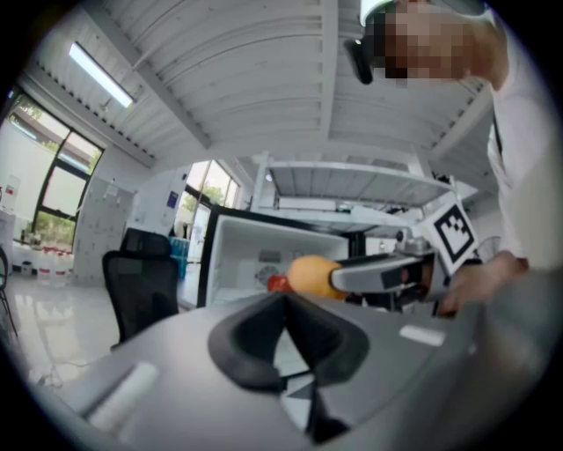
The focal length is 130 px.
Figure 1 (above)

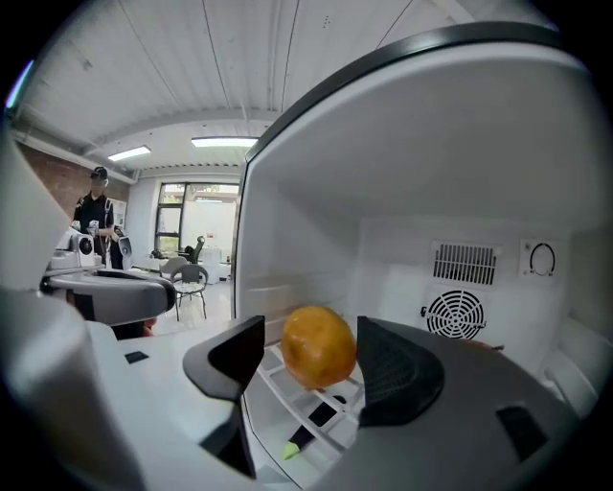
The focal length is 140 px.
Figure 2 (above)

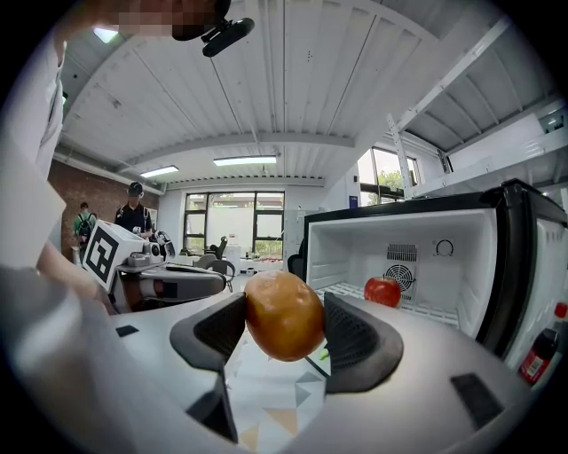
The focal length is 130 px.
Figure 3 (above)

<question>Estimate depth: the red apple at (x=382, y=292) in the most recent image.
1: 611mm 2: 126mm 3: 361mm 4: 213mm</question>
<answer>4</answer>
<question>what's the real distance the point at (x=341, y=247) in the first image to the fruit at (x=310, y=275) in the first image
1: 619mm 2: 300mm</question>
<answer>2</answer>
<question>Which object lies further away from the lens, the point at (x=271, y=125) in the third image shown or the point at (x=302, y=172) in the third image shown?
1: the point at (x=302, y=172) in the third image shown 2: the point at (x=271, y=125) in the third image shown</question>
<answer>1</answer>
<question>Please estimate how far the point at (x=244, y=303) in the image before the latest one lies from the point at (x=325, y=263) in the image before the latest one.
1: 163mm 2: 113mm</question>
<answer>2</answer>
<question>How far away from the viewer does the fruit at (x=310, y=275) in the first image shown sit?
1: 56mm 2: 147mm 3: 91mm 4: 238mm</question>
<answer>2</answer>
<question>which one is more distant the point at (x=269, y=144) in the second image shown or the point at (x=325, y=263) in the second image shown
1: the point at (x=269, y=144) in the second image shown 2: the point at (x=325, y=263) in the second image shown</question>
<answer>2</answer>
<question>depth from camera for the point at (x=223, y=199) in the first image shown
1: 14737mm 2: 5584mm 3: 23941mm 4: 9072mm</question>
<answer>2</answer>
